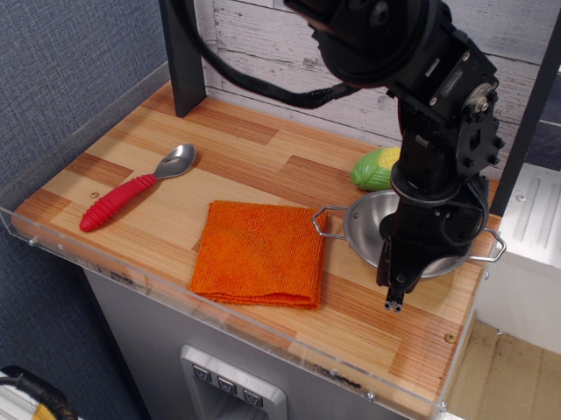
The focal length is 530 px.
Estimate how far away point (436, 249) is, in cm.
32.8
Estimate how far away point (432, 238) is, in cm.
32.6
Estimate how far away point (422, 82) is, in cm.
22.7
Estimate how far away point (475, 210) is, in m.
0.30
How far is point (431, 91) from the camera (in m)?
0.23
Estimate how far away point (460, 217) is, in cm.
30.5
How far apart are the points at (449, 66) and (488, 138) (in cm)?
6.5
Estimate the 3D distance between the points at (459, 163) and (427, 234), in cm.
6.6
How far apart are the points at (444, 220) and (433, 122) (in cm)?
6.1
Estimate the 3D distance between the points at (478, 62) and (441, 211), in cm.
10.0
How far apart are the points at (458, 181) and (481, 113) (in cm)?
4.8
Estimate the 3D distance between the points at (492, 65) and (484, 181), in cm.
8.4
